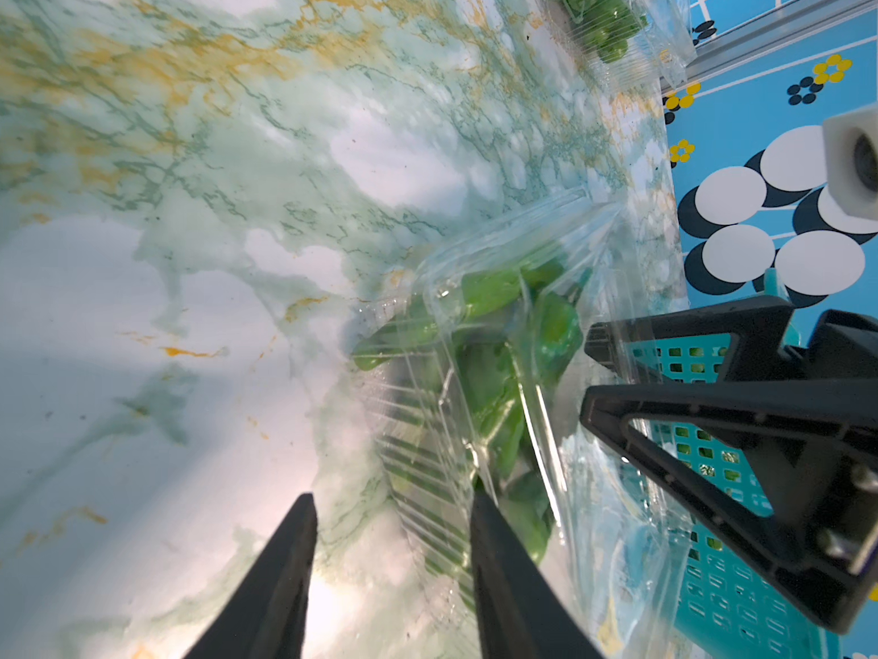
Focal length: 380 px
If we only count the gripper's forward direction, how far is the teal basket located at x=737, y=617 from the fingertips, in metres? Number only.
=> 0.065
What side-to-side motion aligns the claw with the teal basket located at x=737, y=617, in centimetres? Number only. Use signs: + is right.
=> +21.8
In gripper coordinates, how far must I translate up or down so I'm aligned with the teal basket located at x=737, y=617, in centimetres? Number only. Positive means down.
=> +18.7
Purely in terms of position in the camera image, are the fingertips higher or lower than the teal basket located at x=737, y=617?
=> higher
